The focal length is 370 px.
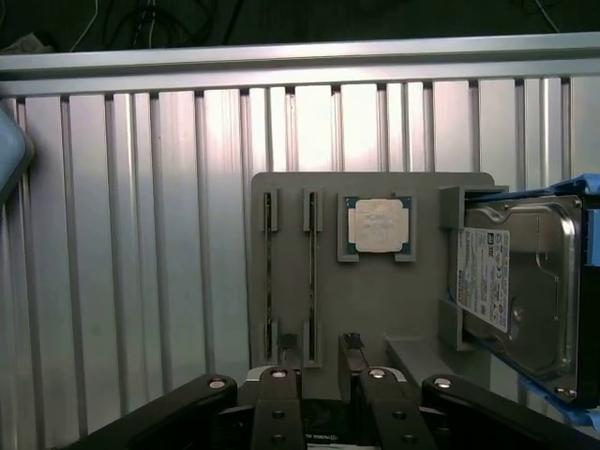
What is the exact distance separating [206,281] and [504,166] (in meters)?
0.278

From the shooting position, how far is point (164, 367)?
32.6cm

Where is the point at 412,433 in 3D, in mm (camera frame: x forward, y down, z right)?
(76, 43, 24)

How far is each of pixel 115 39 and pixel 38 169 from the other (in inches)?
41.14

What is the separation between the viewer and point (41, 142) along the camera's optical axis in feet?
1.065

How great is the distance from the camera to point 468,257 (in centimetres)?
27.1

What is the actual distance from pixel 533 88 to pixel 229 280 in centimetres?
31.3

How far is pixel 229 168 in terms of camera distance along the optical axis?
0.322m

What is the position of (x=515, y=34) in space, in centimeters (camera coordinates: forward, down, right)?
(111.9, -60.0, 66.3)

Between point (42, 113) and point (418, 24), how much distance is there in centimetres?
111.0

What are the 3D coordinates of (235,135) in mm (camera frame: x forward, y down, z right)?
(321, -82, -55)

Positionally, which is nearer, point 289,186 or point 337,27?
point 289,186

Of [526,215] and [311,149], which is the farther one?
[311,149]

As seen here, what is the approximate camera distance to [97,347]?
326mm

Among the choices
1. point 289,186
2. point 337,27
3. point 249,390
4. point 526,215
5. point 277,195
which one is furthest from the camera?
point 337,27

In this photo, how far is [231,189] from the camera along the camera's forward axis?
32.2 cm

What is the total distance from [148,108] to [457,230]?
281mm

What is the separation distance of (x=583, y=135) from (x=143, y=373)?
1.441ft

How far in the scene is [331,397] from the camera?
1.029 ft

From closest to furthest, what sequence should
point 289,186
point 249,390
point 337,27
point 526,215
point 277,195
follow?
point 249,390 < point 526,215 < point 277,195 < point 289,186 < point 337,27

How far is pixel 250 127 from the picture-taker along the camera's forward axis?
1.057 feet

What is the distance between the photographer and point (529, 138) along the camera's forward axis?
12.48 inches

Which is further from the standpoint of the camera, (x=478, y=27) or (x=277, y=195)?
(x=478, y=27)
